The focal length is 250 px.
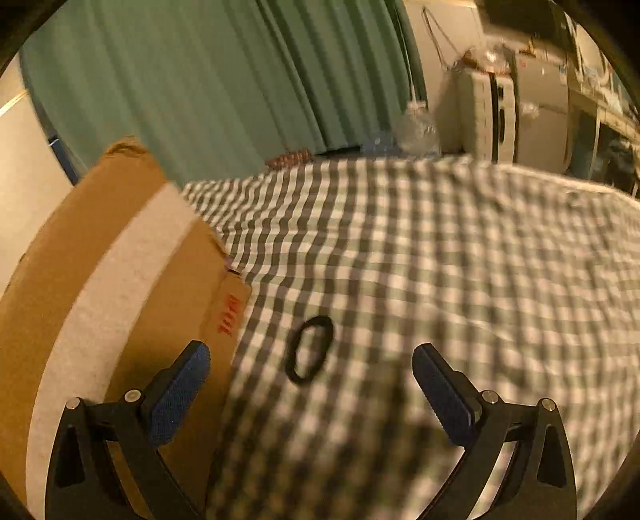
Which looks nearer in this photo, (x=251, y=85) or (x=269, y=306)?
(x=269, y=306)

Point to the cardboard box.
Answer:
(120, 280)

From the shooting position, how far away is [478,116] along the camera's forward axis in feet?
2.804

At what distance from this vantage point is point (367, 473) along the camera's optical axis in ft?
0.339

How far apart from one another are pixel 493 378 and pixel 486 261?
87 mm

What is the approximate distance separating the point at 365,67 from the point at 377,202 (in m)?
1.662

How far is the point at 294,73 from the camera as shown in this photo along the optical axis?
1300 mm

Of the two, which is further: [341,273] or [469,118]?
[469,118]

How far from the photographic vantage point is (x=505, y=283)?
0.448 ft

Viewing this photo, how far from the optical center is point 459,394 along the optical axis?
6.5cm

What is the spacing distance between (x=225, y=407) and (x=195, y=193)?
1.028ft

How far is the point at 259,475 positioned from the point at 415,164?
0.283 m

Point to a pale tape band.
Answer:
(116, 304)

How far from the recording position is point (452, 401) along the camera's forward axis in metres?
0.067

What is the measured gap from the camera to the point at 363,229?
0.201 metres

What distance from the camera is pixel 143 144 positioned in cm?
60.2

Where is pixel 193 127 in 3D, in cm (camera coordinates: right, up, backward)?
(-46.0, 56.8, -75.9)

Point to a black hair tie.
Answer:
(310,349)

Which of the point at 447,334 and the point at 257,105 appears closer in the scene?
the point at 447,334

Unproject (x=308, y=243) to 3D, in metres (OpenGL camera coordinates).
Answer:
(-0.002, 0.026, -0.211)

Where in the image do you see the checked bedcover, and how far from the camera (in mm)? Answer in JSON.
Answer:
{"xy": [440, 260], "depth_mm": 164}
